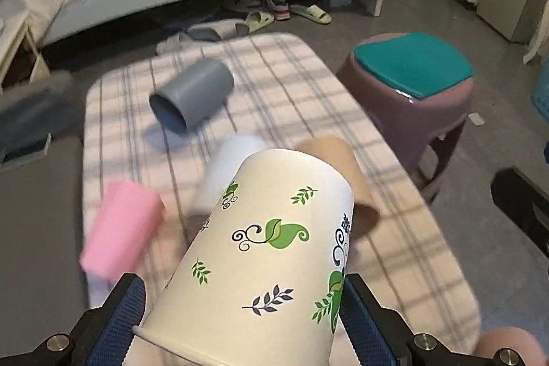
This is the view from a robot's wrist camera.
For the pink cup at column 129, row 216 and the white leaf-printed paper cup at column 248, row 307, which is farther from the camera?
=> The pink cup
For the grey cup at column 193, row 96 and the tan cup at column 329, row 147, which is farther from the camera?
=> The grey cup
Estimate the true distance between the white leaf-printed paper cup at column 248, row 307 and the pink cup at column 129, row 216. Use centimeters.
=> 23.1 cm
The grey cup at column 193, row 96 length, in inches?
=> 4.6 in
